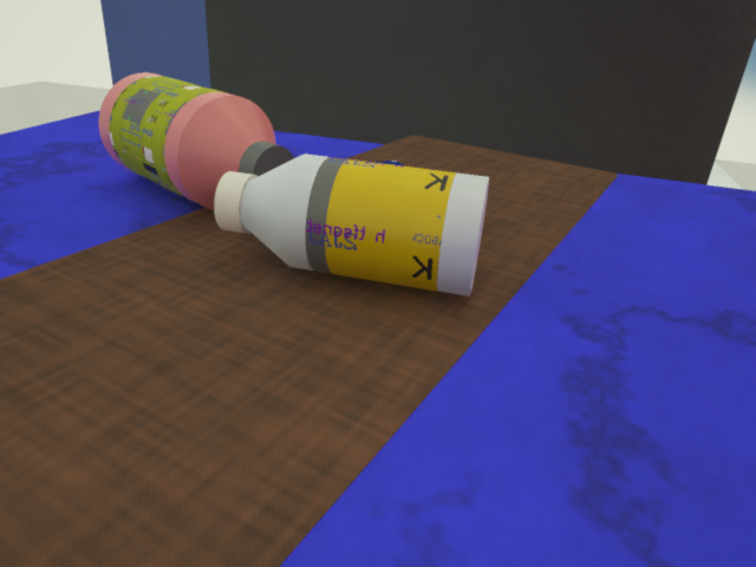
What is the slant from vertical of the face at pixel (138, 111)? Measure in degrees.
35
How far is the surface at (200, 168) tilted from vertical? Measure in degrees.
2
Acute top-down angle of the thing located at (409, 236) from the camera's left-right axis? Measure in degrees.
14
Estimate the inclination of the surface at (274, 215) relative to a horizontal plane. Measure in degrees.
78
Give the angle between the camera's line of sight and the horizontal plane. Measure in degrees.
27
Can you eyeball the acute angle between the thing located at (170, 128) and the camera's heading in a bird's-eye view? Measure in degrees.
49
